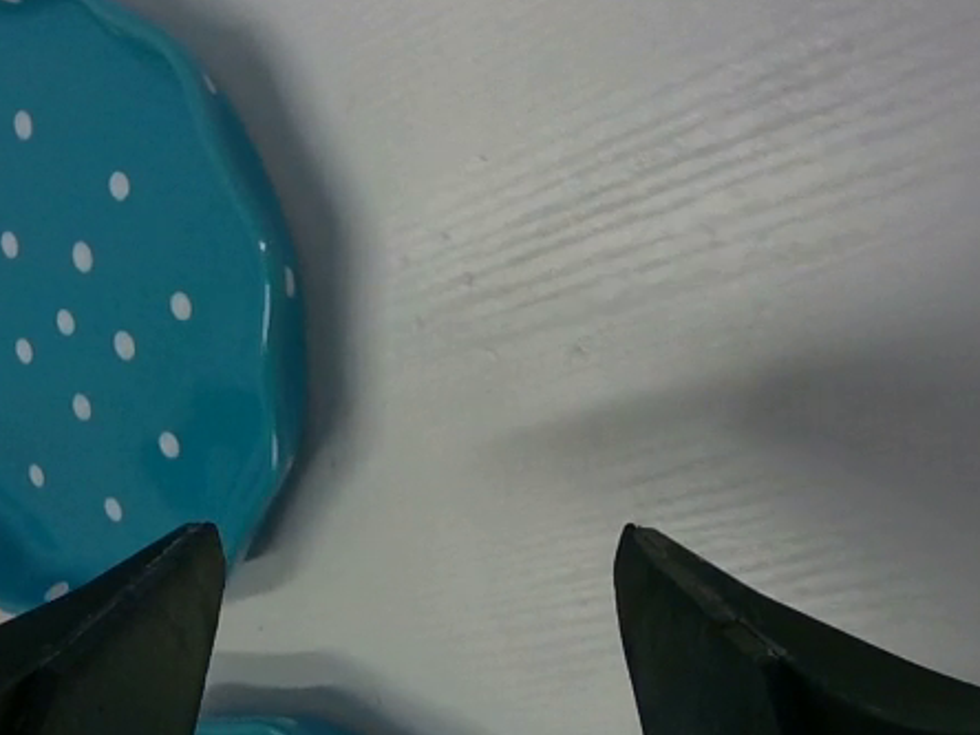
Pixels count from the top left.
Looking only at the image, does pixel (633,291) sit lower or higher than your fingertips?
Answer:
Higher.
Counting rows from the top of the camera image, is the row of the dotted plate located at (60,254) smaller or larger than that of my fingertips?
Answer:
Smaller.
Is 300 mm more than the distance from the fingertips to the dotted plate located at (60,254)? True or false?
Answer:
True.
